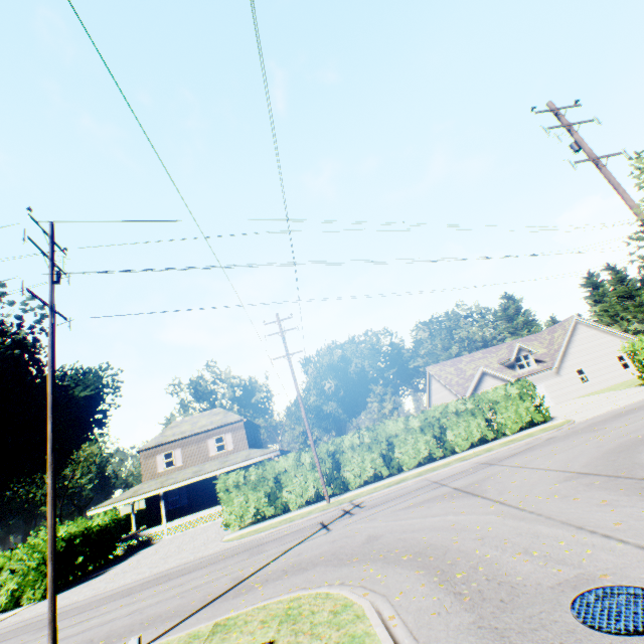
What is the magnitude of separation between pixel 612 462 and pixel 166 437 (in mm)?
34328

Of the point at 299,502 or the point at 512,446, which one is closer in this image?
the point at 512,446

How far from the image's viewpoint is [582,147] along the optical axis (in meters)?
11.4

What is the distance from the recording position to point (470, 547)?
7184mm

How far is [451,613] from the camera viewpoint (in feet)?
17.0

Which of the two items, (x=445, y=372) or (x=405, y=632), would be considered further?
(x=445, y=372)

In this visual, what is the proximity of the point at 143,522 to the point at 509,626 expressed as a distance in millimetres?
53611

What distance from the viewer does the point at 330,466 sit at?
2011cm

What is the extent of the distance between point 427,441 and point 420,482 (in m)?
5.01

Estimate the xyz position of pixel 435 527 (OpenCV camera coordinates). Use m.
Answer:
(3.21, 5.83, 9.12)

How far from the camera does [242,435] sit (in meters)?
32.5

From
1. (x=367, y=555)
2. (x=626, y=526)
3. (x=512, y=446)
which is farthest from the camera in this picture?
(x=512, y=446)

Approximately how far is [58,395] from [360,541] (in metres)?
48.0

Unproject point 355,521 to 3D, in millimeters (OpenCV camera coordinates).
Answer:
(1319, 7817, 12602)

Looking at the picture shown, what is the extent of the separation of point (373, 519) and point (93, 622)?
1002 cm

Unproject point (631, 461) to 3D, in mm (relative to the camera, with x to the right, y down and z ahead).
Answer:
(8934, 4024, 9297)

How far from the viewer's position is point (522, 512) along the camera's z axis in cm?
818

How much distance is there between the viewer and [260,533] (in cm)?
1583

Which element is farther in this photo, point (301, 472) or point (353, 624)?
point (301, 472)

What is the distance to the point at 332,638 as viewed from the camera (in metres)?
5.36

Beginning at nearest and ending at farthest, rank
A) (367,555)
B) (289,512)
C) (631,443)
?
(367,555) → (631,443) → (289,512)

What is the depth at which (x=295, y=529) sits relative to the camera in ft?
48.2

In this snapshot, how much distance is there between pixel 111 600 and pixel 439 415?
1928cm
